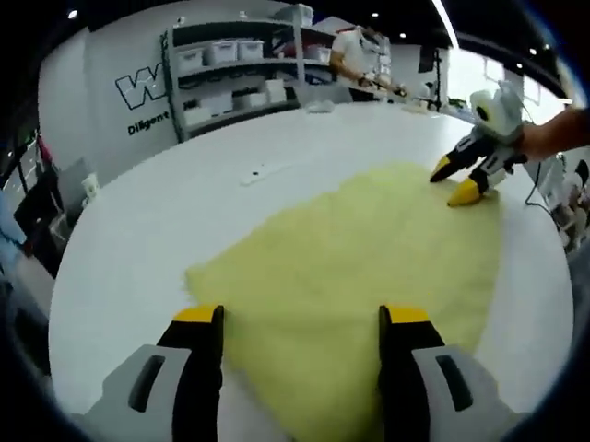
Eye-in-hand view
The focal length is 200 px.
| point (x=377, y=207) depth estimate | 21.1 centimetres |
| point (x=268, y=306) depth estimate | 12.6 centimetres |
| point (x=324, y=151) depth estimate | 37.1 centimetres |
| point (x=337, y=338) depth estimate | 10.3 centimetres |
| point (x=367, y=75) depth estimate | 114.3 centimetres |
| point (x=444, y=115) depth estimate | 111.0 centimetres |
